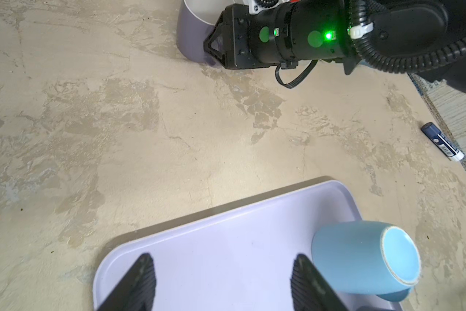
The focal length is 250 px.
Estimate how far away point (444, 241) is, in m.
0.454
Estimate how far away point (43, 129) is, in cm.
30.0
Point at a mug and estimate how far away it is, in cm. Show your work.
Pixel: (365, 253)
Edge pixels: (359, 293), (373, 221)
Apparent size = sqrt((373 - 359)^2 + (293 - 221)^2) = 73 px
Actual size ≈ 8.3 cm
Depth = focal length * actual size / apparent size = 250 * 8.3 / 73 = 28.4 cm
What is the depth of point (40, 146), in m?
0.291
